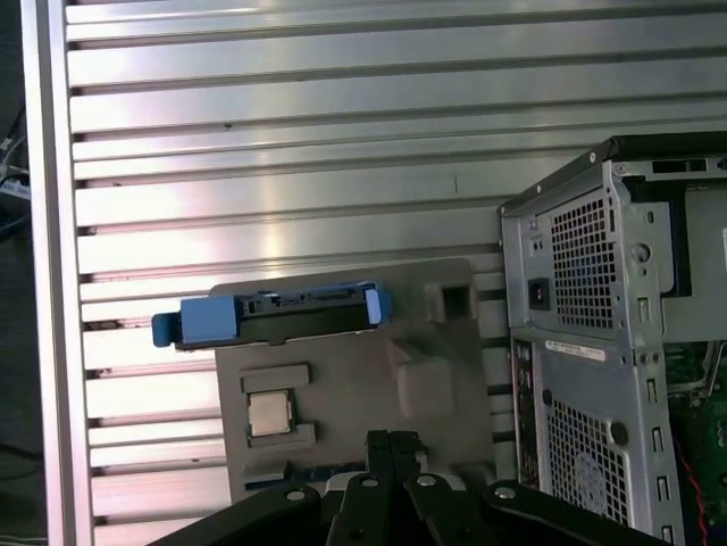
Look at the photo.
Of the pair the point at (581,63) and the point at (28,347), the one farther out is the point at (28,347).
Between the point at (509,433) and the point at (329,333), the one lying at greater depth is the point at (509,433).
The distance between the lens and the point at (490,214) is 38.4 centimetres.
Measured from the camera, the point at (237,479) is 36.1 centimetres away.
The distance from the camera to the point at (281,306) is 22.2 centimetres.
